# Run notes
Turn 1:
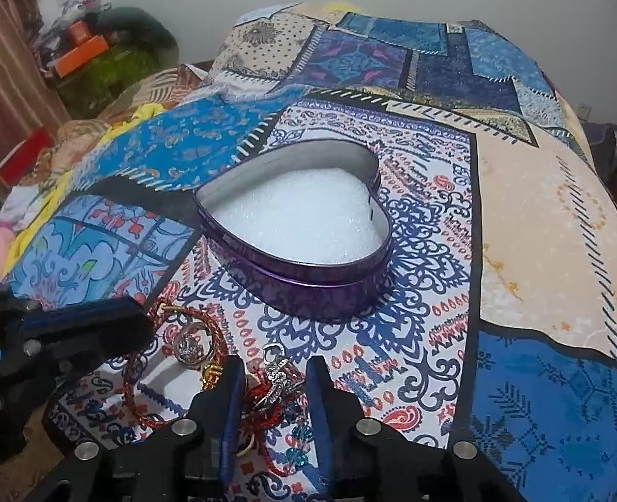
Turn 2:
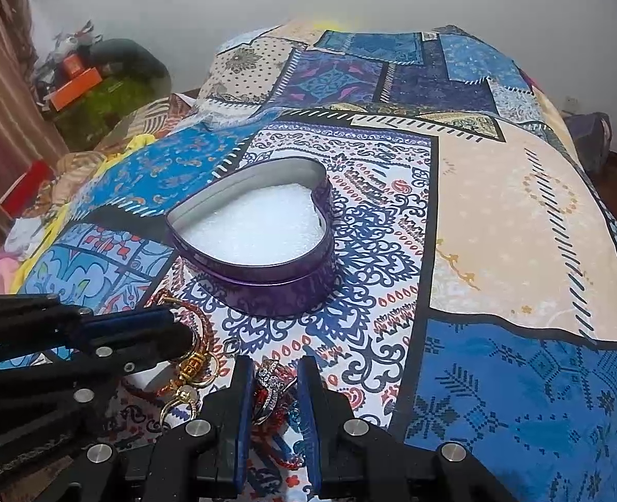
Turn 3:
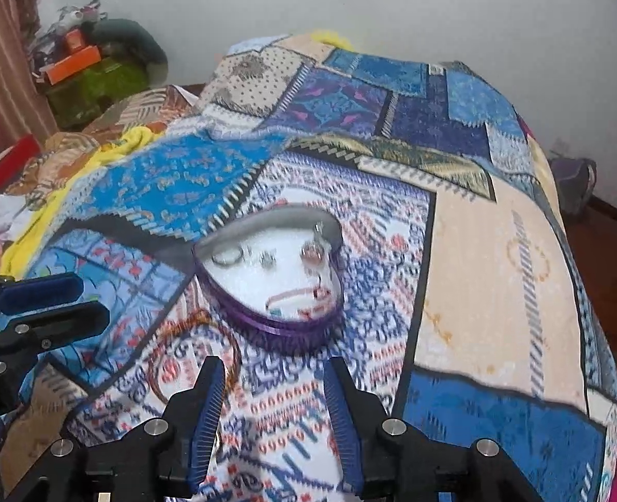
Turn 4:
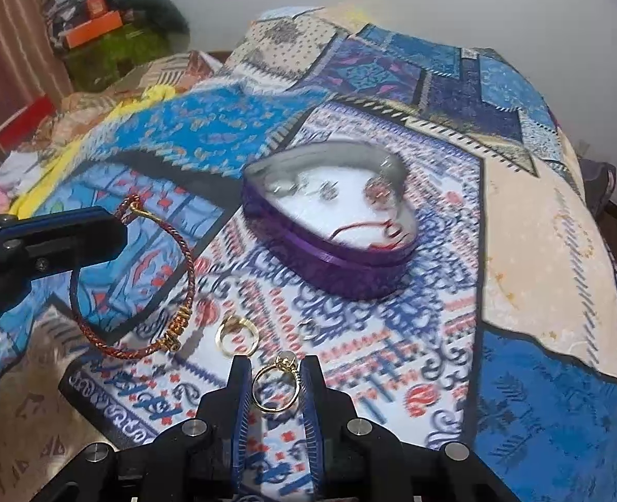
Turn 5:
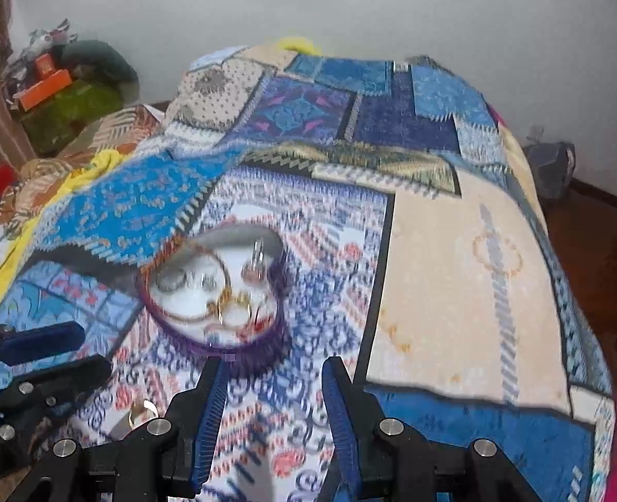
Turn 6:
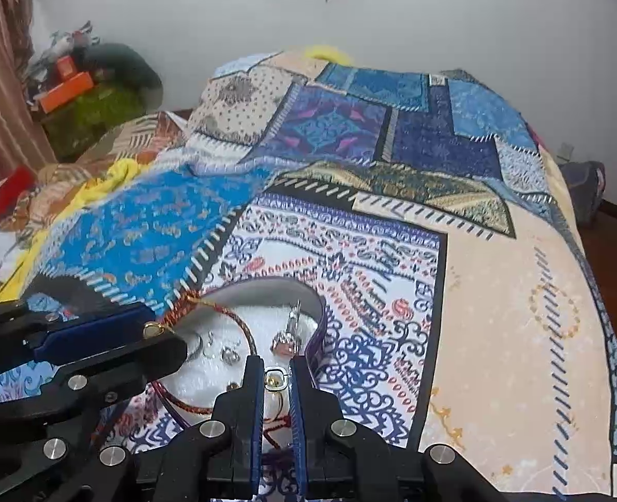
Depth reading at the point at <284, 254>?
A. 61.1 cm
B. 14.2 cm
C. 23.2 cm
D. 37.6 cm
C.
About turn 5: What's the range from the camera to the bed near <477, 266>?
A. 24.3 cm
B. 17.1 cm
A.
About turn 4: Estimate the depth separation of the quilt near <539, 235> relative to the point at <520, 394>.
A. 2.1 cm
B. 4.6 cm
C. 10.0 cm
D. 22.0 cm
C.
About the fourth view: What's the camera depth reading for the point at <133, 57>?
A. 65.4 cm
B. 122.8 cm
B.
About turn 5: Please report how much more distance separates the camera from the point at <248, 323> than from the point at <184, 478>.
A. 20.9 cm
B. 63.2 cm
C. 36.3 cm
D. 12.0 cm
D.
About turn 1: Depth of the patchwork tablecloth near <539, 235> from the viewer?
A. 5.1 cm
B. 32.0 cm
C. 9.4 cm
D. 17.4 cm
D.
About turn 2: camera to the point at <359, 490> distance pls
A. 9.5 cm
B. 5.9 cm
B.
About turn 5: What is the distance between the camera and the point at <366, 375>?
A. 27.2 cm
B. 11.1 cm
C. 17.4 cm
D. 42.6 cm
C.
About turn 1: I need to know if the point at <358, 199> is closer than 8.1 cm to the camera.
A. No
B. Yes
A.
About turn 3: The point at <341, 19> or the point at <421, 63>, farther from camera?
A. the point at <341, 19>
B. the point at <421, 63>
A.
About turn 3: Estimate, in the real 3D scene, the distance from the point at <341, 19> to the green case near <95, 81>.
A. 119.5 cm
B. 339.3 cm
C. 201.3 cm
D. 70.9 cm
A.
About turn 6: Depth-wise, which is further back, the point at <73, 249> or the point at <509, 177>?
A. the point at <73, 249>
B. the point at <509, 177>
B.
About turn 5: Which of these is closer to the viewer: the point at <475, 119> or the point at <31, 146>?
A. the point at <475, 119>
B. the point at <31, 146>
A.
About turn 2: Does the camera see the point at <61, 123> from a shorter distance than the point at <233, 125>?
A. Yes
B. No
B.
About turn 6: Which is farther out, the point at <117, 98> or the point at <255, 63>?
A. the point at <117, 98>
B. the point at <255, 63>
A.
